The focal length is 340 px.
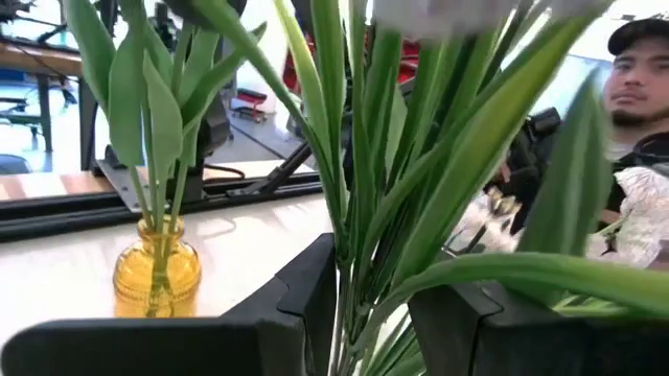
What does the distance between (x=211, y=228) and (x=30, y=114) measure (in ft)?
5.989

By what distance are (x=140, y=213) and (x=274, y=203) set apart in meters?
0.236

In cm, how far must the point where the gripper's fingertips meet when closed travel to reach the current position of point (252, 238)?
41.9

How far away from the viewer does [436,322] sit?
0.077m

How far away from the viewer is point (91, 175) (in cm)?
50.5

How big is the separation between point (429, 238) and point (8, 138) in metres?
2.244

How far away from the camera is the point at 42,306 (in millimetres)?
304

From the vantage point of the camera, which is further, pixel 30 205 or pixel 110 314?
pixel 30 205

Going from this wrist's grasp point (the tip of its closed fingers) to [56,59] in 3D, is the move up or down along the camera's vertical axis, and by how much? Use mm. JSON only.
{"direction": "up", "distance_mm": 419}

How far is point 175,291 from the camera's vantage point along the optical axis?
261mm

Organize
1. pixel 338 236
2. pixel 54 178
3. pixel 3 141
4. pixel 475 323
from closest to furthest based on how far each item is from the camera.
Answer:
pixel 475 323 < pixel 338 236 < pixel 54 178 < pixel 3 141

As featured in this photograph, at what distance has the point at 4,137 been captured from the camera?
162.9 cm

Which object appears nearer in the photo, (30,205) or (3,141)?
(30,205)

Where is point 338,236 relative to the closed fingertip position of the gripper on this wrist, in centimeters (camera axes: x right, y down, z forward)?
(-1.0, -0.6, -1.4)

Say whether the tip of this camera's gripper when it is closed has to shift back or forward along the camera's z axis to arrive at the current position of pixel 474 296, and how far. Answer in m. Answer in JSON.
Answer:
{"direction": "back", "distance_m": 0.044}

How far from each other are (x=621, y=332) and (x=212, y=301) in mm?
386

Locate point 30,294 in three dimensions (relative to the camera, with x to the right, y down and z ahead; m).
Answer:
(-0.286, 0.096, 0.312)

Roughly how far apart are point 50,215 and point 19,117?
180.2 centimetres

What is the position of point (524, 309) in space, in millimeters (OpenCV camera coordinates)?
(33, 21, 60)

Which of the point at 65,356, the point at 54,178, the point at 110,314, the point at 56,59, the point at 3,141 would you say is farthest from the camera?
the point at 3,141

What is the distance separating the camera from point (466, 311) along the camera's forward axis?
2.46 inches

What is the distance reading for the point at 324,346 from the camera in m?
0.079

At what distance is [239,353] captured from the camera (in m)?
0.036

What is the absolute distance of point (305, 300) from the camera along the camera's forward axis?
6.4 centimetres

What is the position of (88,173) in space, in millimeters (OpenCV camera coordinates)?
(-379, -26, 510)

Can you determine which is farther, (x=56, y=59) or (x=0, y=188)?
(x=56, y=59)
